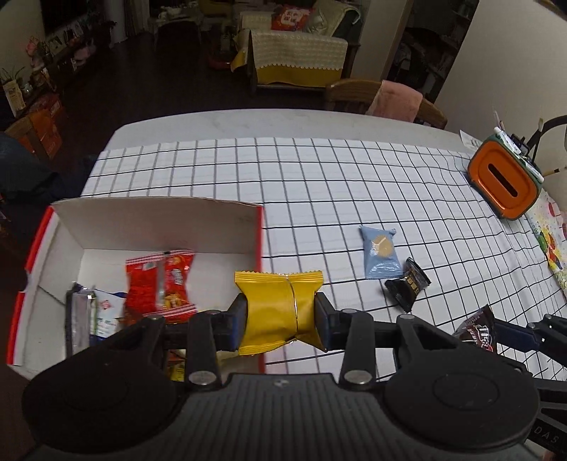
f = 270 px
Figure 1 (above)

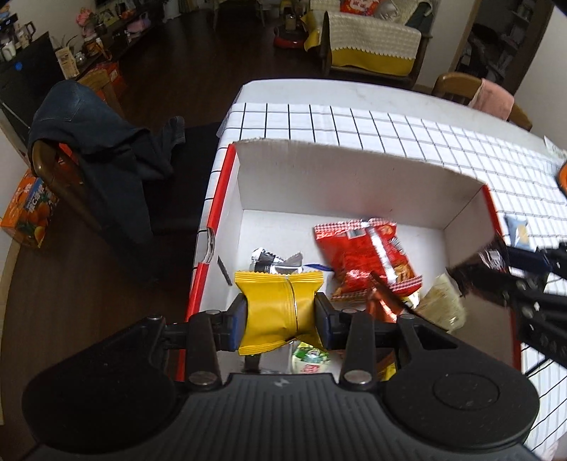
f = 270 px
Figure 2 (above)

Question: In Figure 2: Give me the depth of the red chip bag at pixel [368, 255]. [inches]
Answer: 10 inches

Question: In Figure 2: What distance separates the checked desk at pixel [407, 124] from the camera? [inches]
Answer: 16 inches

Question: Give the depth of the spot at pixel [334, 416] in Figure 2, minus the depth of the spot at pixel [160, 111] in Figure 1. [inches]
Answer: -64 inches

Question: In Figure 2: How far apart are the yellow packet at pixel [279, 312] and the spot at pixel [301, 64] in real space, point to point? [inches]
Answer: 86 inches

